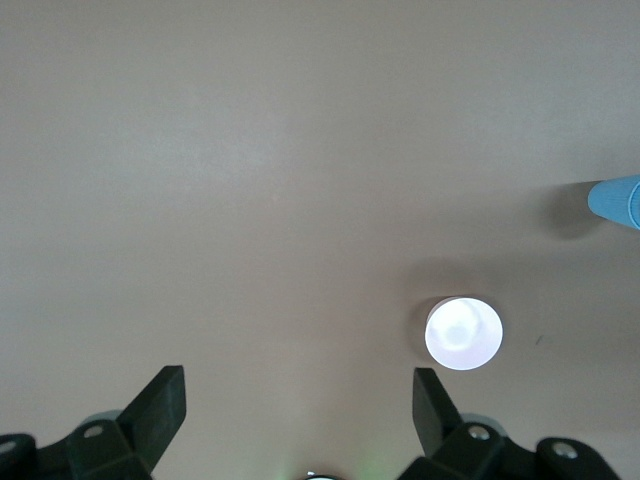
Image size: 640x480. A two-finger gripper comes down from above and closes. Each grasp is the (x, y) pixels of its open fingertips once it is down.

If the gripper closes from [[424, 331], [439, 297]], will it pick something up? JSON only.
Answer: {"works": false, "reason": "finger_hits_object"}

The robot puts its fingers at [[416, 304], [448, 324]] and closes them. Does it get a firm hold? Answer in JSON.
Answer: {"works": true}

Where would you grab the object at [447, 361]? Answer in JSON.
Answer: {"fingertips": [[473, 321], [497, 305]]}

